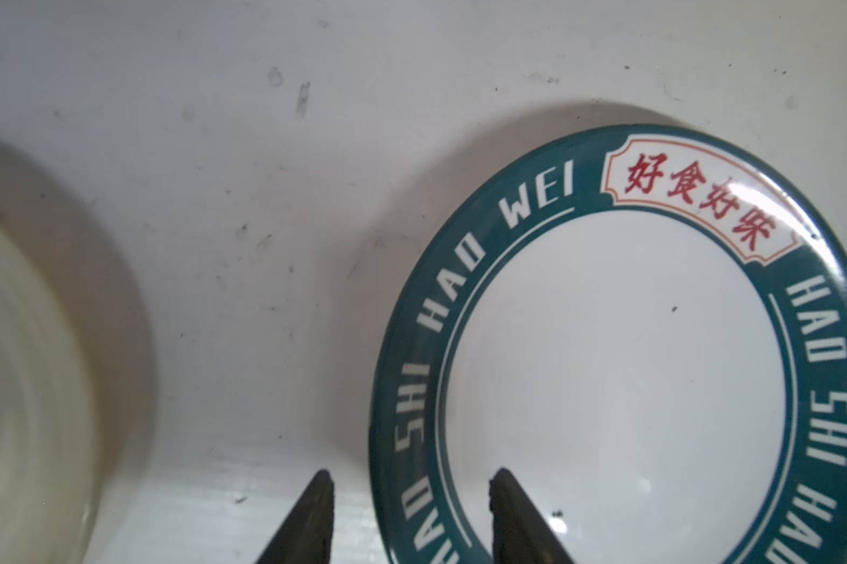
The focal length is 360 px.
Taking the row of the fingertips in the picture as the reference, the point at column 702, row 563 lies below it.
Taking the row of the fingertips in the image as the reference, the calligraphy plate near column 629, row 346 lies above it.
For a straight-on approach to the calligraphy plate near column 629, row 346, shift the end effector 80 mm right and 9 mm up.
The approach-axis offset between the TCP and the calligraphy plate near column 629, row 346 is 46 mm.
